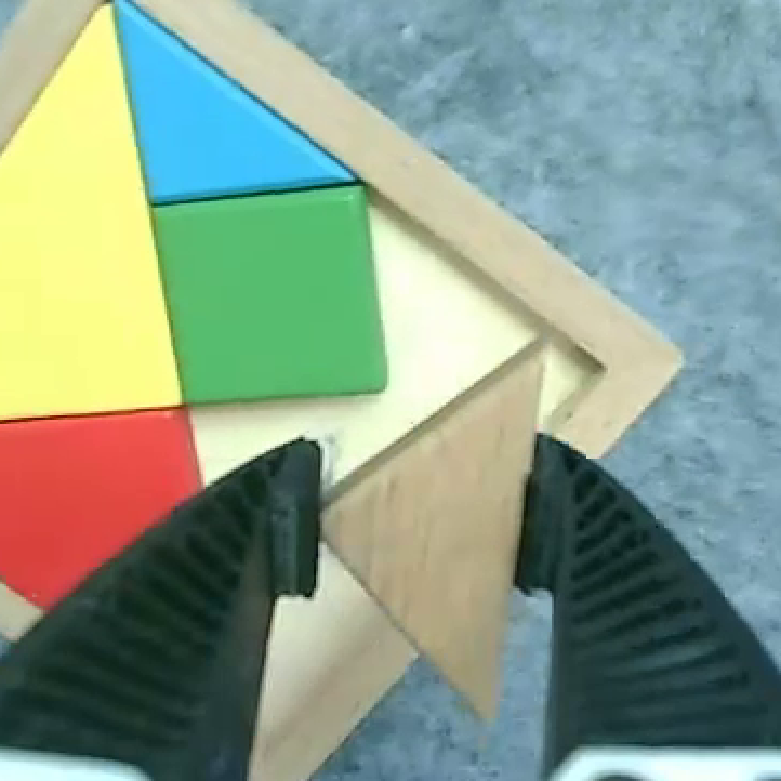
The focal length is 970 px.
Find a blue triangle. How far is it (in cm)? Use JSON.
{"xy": [213, 143], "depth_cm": 16.0}
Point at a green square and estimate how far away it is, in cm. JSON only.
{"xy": [271, 290], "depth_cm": 16.5}
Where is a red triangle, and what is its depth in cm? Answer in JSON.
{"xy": [40, 500], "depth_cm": 17.8}
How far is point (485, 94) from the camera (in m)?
0.161
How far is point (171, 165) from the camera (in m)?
0.162
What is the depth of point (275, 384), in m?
0.168
